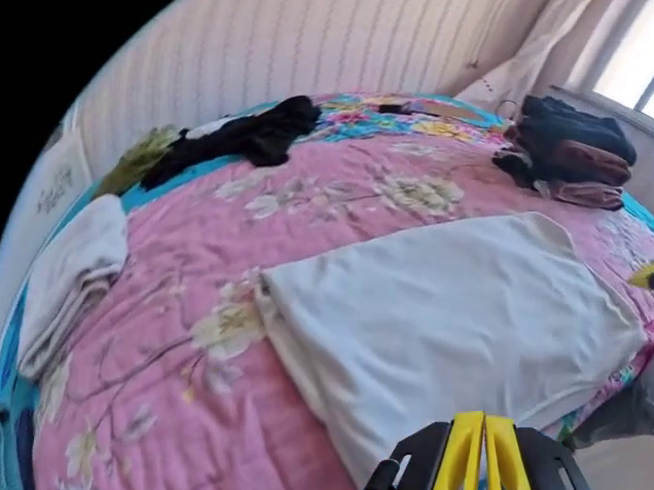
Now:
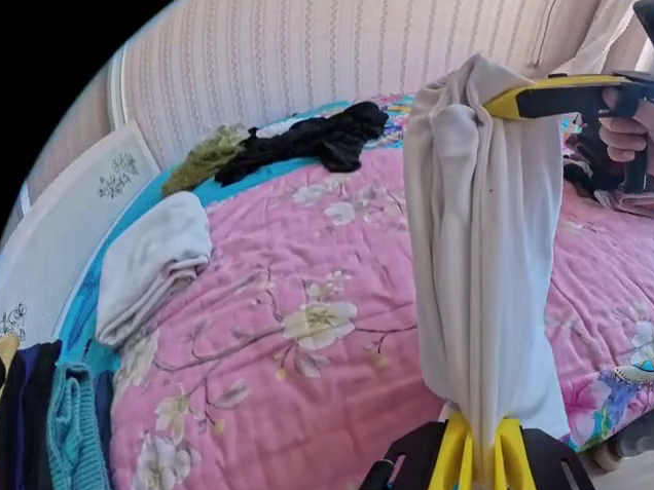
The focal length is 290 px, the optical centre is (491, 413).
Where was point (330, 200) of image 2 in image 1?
[253, 194]
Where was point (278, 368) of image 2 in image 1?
[185, 386]
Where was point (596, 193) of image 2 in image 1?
[536, 183]
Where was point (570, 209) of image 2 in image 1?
[511, 199]
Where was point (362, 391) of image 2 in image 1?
[281, 406]
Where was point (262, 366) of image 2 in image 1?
[168, 385]
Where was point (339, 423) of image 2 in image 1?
[257, 449]
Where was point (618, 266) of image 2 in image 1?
[565, 252]
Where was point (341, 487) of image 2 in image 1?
out of view
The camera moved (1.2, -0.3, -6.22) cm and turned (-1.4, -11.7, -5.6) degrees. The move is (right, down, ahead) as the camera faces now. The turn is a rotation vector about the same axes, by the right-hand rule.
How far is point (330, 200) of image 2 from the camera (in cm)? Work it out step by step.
In image 1: (253, 194)
Lens distortion: too large to triangulate
Depth ~ 48.5 cm
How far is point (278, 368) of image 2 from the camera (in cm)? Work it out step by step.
In image 1: (185, 386)
Lens distortion: too large to triangulate
Depth ~ 32.0 cm
